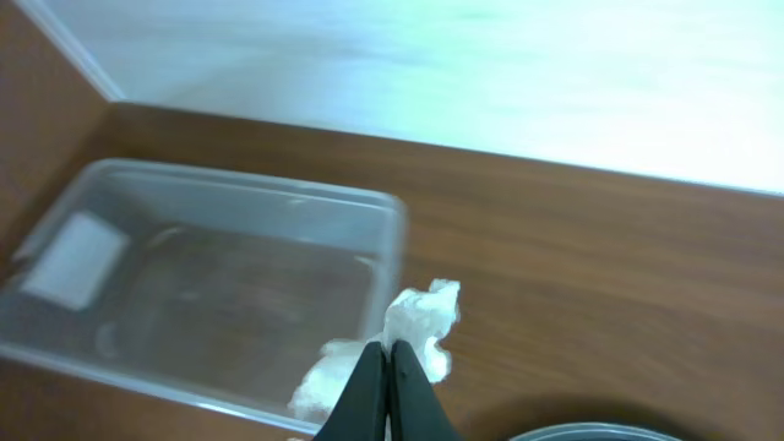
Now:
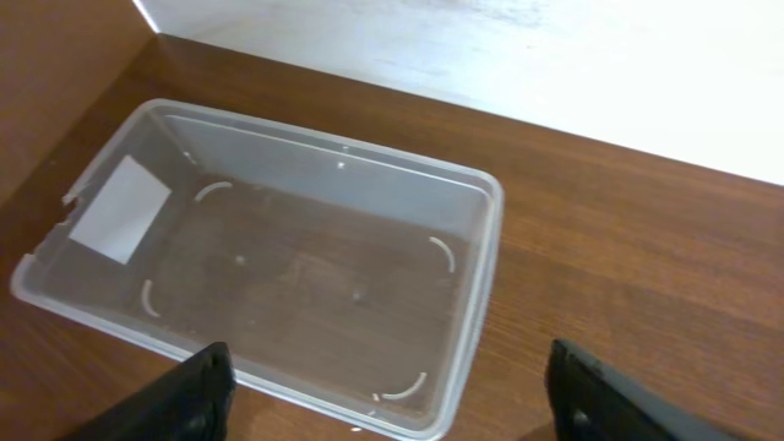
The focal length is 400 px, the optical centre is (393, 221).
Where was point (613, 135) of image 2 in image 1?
[517, 150]
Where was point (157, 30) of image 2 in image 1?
[117, 99]
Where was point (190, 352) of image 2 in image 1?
[126, 375]
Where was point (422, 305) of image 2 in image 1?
[352, 320]
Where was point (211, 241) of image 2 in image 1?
[163, 283]
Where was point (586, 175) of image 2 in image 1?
[497, 188]
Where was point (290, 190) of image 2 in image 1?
[234, 229]
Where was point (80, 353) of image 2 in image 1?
[41, 398]
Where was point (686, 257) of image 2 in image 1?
[588, 251]
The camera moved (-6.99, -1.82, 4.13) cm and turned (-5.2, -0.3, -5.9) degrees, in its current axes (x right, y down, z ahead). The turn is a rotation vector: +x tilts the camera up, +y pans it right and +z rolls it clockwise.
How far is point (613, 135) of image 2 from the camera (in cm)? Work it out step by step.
Match in image 1: (517, 150)
Lens distortion: small
With the camera's turn undone = (517, 150) rotated by (5.2, 0.3, 5.9) degrees = (530, 125)
Shift in x = 530 - 613 = -83 px
Pixels from centre = 530 - 393 = 137 px
Depth = (focal length · move right - pixels from centre · move ahead) / shift = (400 · (-6.99) - 137 · 4.13) / (-83) = (-2796 - 565.81) / (-83) = -3361.81 / (-83) = 40.5 cm
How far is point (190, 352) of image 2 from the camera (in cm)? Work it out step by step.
Match in image 1: (126, 375)
Lens distortion: small
With the camera's turn undone = (126, 375) rotated by (5.2, 0.3, 5.9) degrees = (124, 307)
Shift in x = 124 - 190 = -66 px
Pixels from centre = 124 - 393 = -269 px
Depth = (focal length · move right - pixels from centre · move ahead) / shift = (400 · (-6.99) - (-269) · 4.13) / (-66) = (-2796 - (-1110.97)) / (-66) = -1685.03 / (-66) = 25.5 cm
